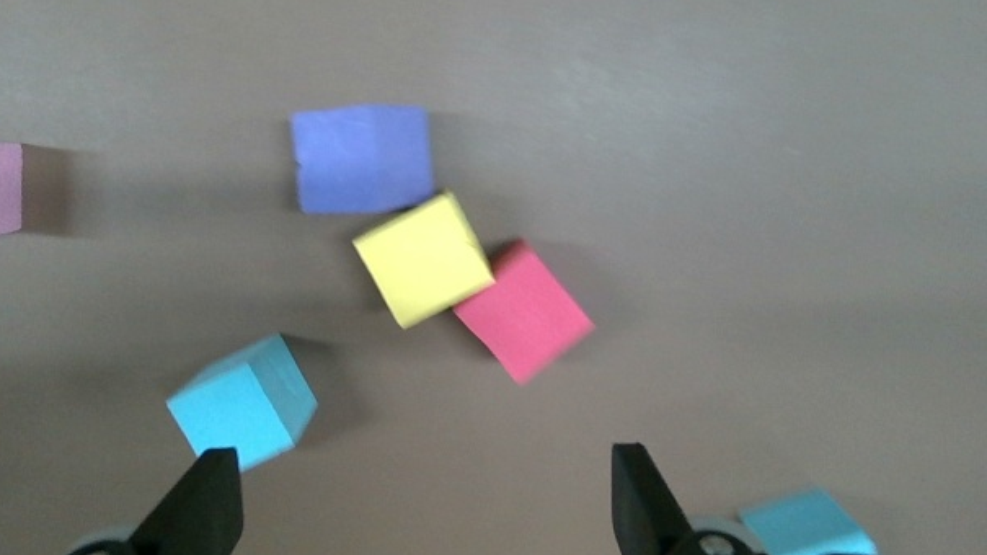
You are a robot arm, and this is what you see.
The approach-axis offset between the TCP and the blue cube at pixel (800,529) is 24.0 centimeters.
The approach-axis offset between the TCP and the blue block at pixel (248,404) is 21.0 centimeters.
The approach-axis offset between the TCP and the pink block at pixel (524,317) is 21.8 centimeters.
The approach-axis offset between the TCP and the yellow cube at pixel (423,257) is 21.3 centimeters.
The alignment correction needed for the yellow cube at pixel (423,257) in the gripper frame is 1.4 centimeters to the left and 1.5 centimeters up.
From the hand camera's perspective, the blue cube at pixel (800,529) is offset from the gripper centerline by 17.8 centimeters down.
The sideways correction needed to align the end effector with the blue cube at pixel (800,529) is 23.8 centimeters to the right.
